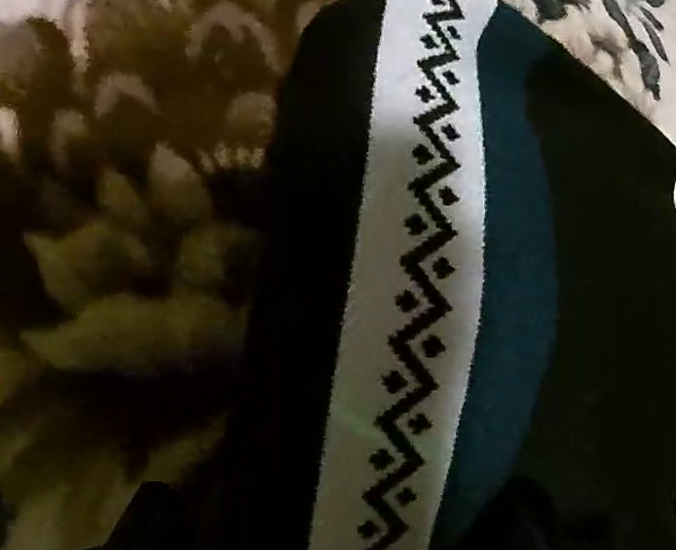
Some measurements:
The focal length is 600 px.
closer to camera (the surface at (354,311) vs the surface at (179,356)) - the surface at (354,311)
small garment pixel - (413,274)
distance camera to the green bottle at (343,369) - not in view
